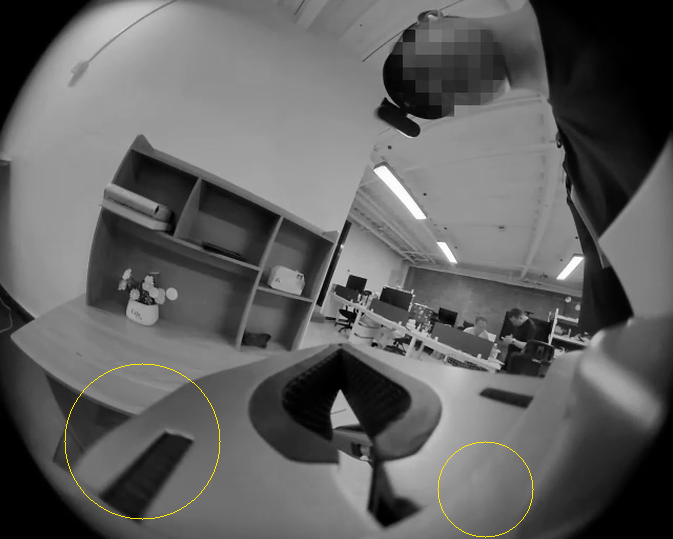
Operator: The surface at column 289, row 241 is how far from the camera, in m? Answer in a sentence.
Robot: I'd estimate 0.69 metres.
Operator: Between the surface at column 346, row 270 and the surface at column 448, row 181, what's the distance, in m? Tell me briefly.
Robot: 2.89 metres
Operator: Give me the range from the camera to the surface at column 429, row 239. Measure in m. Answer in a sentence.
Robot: That's 3.62 metres.
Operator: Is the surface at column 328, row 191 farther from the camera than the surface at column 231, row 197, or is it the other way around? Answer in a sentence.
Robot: That would be the surface at column 328, row 191.
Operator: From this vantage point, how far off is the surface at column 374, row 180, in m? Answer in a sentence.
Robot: It's about 2.26 metres away.
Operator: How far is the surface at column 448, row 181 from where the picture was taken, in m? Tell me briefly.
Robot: About 1.74 metres.
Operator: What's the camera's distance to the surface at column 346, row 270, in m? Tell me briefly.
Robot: Somewhere near 4.03 metres.
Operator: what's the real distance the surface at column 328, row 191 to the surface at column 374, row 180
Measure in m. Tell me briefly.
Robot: Best guess: 1.92 metres.
